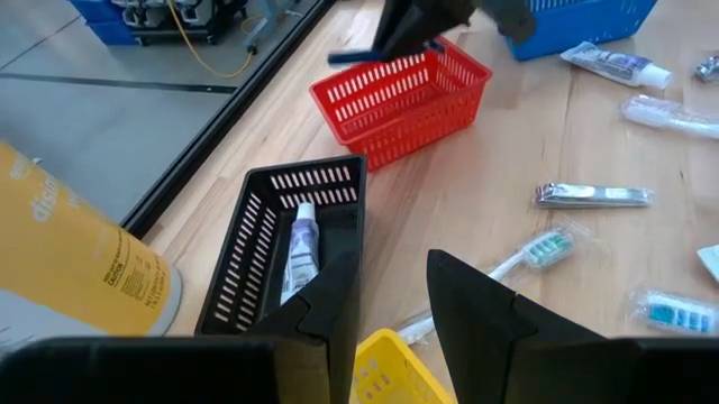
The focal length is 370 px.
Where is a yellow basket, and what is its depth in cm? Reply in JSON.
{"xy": [393, 379], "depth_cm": 22.0}
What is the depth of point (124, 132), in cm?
221.9
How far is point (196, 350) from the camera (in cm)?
3.5
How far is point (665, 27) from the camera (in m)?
0.390
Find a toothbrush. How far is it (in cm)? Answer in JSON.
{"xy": [551, 247], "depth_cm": 25.9}
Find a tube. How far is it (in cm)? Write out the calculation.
Pixel: (627, 69)
Edges: (565, 51), (670, 81)
Apparent span = sqrt((670 - 565)^2 + (81 - 51)^2) = 109 px
Physical span ≈ 10.0 cm
Depth = focal length * physical span / apparent span = 370 * 10.0 / 109 = 33.9 cm
